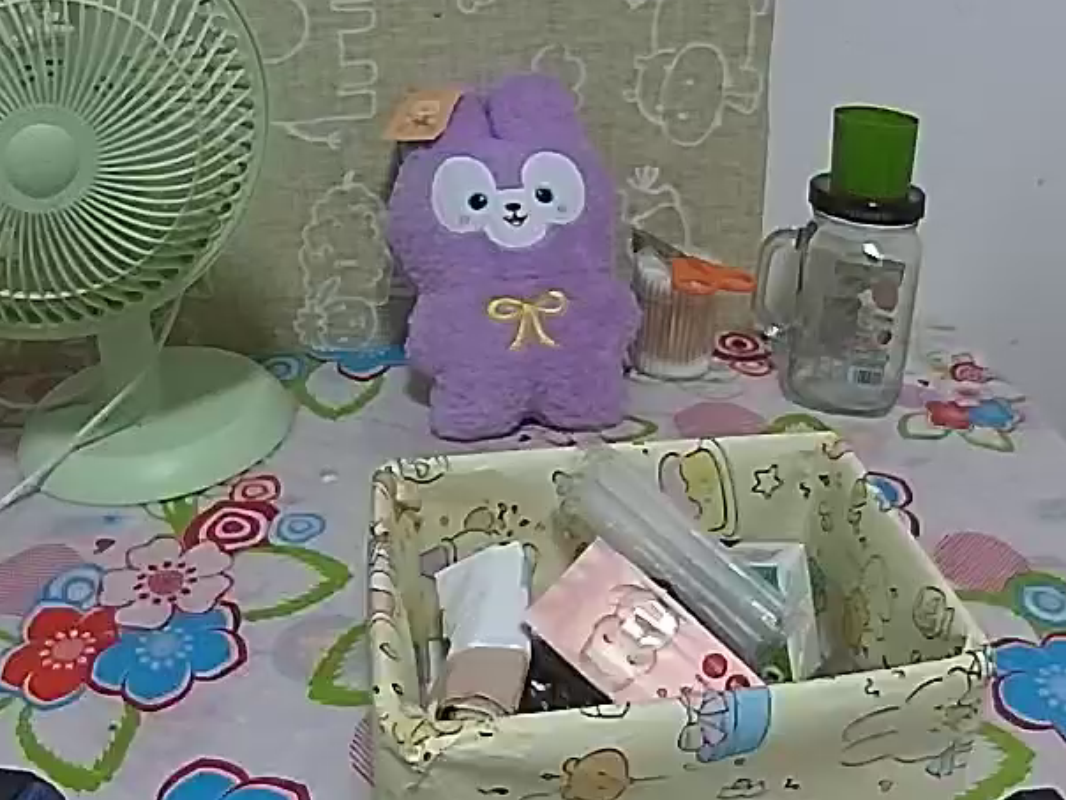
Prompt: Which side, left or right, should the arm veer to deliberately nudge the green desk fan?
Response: Left

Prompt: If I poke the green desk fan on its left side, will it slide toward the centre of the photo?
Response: Yes

